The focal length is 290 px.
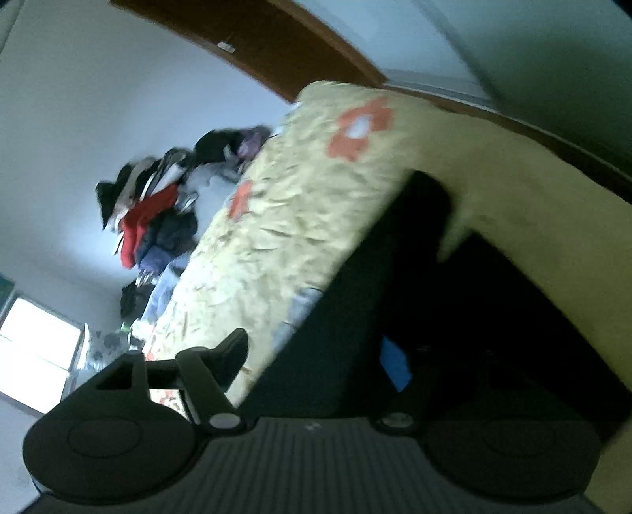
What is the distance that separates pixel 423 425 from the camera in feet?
0.17

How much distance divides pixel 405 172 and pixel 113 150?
2.69 m

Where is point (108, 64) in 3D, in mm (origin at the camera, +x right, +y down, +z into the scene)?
(-1684, -1658, 1546)

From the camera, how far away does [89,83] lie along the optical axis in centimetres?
156.9

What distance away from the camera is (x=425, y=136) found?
0.659 ft

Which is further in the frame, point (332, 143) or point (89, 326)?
point (89, 326)

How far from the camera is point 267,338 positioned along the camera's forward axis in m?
0.28

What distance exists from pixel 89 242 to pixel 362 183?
123.03 inches

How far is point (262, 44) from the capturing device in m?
1.78

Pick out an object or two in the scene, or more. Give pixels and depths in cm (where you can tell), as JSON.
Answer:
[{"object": "bedspread", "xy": [316, 190], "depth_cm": 30.7}, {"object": "pants", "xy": [395, 277]}]

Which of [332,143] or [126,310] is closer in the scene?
[332,143]

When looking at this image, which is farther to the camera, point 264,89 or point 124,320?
point 124,320

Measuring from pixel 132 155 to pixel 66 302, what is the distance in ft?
5.59

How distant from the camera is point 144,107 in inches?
73.80

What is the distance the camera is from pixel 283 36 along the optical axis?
176.2cm

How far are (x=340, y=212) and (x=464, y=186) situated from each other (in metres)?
0.12

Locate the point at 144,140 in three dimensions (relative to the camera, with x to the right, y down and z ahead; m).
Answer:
(-1.419, -1.055, 2.034)

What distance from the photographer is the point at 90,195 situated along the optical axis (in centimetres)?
210.9
